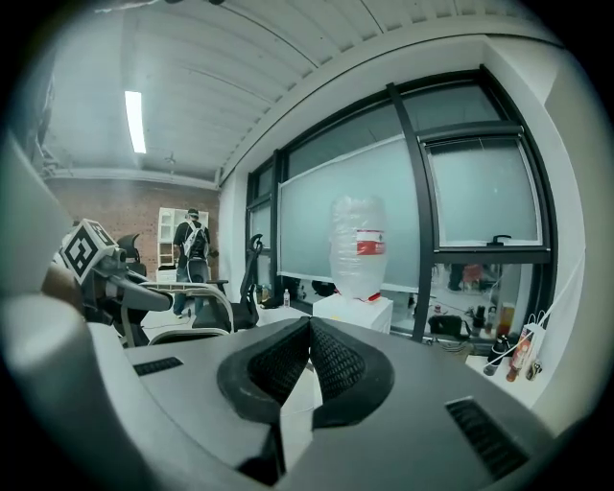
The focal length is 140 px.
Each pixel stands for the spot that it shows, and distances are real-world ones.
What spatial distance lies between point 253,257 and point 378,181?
48.05 inches

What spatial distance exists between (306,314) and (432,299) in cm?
121.3

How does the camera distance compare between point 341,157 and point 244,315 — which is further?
point 341,157

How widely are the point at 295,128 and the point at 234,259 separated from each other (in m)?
2.250

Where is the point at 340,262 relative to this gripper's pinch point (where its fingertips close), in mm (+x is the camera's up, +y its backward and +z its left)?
(-17, -499, -132)

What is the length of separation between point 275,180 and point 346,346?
2166 millimetres

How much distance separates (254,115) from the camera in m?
1.499

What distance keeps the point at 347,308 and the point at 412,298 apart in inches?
29.54

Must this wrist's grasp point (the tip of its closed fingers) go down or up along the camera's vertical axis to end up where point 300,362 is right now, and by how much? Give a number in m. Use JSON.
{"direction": "down", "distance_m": 0.027}

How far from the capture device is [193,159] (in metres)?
2.079

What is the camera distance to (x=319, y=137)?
1.546 metres

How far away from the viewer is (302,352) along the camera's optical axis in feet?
0.282

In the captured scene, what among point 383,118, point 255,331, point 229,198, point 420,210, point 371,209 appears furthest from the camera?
point 229,198

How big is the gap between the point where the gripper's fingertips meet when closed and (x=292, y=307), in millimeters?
1760

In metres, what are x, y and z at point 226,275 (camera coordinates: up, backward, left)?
(-0.588, -2.594, 1.647)

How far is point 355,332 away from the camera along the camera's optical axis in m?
0.078

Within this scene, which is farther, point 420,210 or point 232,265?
point 232,265

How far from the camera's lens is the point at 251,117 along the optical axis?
59.93 inches

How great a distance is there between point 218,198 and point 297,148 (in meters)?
2.414

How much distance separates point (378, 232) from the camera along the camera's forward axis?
0.554m

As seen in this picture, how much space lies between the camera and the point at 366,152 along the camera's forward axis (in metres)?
1.112

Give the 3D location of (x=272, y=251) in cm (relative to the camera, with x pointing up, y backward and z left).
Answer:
(-8.0, -192.4, 50.9)

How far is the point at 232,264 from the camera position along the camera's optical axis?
236.5cm

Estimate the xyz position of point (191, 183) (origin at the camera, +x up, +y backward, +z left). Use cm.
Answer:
(135.2, -248.0, 258.4)

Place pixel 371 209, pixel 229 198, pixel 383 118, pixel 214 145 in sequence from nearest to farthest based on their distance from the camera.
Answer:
pixel 371 209 < pixel 383 118 < pixel 214 145 < pixel 229 198

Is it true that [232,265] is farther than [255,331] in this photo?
Yes

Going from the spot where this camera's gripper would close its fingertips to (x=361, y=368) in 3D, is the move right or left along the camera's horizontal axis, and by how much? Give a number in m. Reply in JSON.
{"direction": "right", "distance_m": 0.029}
